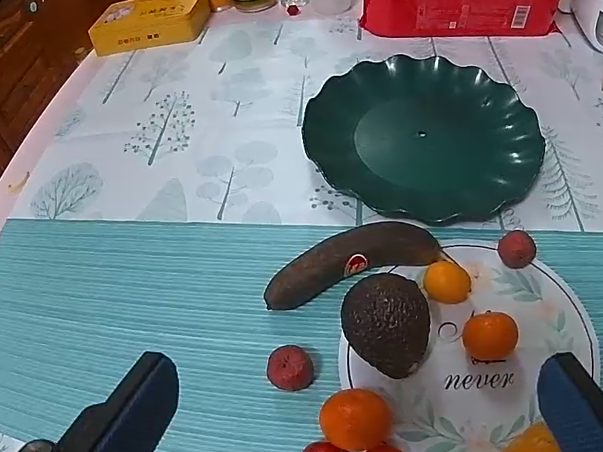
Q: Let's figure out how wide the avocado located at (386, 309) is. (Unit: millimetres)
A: Approximately 64 millimetres.
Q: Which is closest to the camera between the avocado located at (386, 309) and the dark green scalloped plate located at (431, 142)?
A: Looks like the avocado.
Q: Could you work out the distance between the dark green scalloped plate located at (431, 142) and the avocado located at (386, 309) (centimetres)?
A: approx 22.3 centimetres
